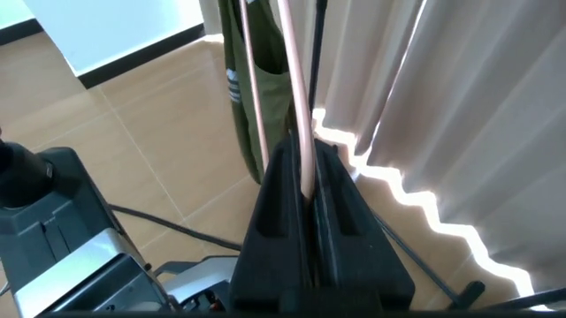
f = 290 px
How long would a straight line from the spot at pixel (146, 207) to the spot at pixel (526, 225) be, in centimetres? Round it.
139

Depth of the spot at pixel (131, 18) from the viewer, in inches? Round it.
64

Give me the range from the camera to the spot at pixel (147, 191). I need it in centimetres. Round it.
128

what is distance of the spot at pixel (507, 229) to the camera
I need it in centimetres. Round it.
95

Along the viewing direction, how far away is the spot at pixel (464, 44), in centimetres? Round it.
68

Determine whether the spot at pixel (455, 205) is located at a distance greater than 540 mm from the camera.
yes

